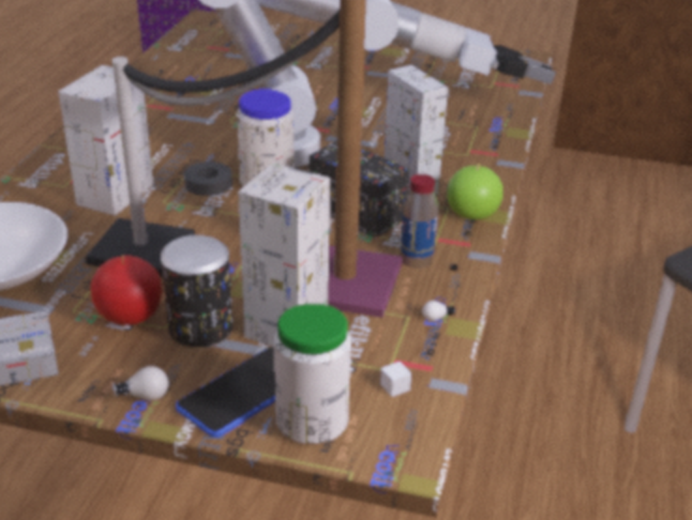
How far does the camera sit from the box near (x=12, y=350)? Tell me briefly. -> 106 centimetres from the camera.
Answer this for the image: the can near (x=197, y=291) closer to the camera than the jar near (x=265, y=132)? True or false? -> True
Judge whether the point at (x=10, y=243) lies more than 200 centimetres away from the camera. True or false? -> False
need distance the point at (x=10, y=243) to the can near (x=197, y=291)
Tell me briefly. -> Around 35 centimetres.
